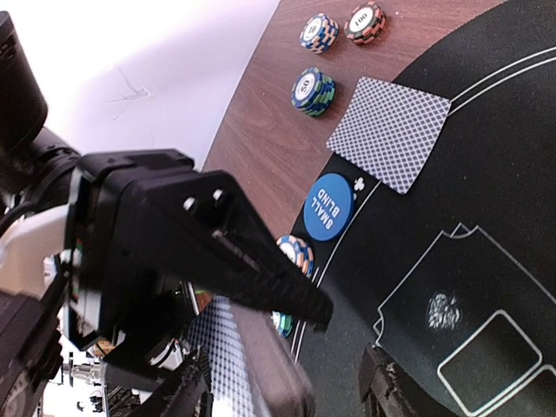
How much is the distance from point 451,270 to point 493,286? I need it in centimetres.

They're about 2.4 centimetres apart.

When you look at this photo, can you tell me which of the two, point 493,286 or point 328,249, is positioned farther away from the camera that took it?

Point 328,249, it's more distant.

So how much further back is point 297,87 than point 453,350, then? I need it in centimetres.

Point 297,87 is 14.0 centimetres farther back.

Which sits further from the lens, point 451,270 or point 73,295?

Point 451,270 is further.

